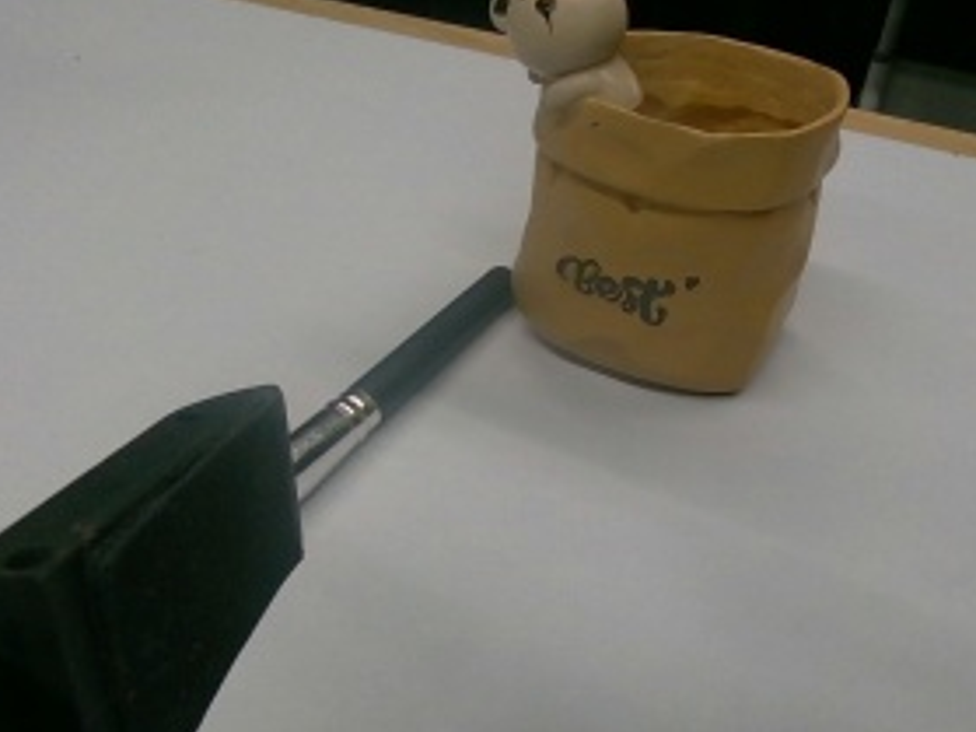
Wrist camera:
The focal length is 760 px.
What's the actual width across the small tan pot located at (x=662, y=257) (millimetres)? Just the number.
71
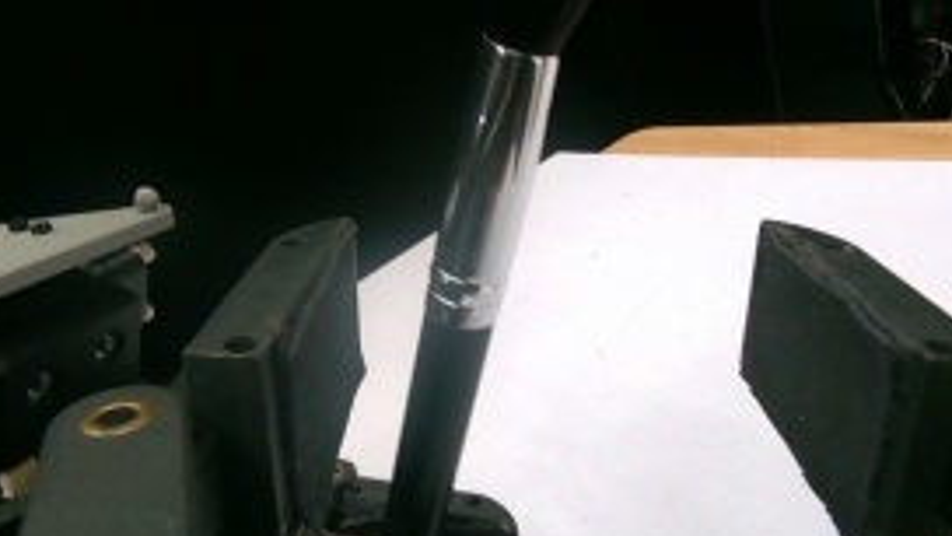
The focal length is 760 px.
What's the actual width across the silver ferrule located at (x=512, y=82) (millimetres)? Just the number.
11
